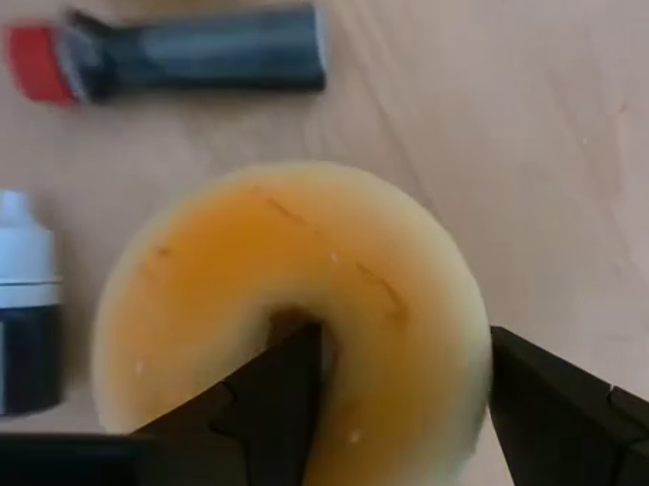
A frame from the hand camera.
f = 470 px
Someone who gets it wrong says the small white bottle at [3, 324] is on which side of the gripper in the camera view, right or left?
Right.
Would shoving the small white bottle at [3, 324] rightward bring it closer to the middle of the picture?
Yes.
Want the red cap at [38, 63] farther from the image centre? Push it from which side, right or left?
Right.
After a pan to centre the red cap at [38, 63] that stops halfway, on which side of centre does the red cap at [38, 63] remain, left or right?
Left.
